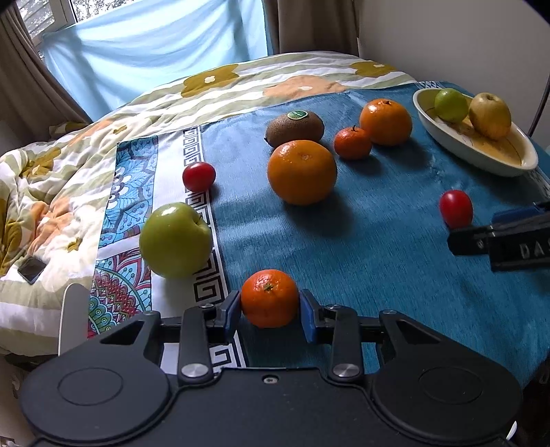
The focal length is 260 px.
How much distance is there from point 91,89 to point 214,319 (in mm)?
1717

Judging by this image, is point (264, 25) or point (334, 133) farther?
point (264, 25)

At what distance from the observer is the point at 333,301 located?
0.552 feet

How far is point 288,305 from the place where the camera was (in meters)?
0.140

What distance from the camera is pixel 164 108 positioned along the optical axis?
0.902 meters

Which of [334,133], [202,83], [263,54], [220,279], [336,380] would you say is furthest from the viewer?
[263,54]

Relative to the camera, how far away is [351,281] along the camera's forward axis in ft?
0.575

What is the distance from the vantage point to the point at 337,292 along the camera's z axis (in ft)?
0.565

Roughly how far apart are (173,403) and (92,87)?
5.743 feet

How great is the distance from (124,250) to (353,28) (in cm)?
163.2

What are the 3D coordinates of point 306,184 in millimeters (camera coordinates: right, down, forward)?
(28, -43, 197)

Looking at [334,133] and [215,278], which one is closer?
[215,278]

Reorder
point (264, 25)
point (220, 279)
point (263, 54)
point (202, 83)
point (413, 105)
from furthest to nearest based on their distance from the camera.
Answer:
point (263, 54) → point (264, 25) → point (202, 83) → point (413, 105) → point (220, 279)

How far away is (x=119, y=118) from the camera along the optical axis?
0.892 m

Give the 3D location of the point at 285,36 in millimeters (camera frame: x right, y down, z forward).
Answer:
(86, -1155, 1133)

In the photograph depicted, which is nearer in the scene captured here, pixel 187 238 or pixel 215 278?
pixel 187 238

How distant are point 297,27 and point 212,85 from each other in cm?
69.0

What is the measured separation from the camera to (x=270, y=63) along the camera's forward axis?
0.988 meters

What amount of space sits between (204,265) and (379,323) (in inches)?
5.66

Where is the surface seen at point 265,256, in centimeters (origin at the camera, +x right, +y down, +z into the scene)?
(-0.4, 1.4, 19.7)

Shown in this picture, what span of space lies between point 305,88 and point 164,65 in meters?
0.974

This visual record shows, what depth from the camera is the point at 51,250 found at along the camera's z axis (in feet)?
1.720

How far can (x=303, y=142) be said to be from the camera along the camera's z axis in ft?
0.668
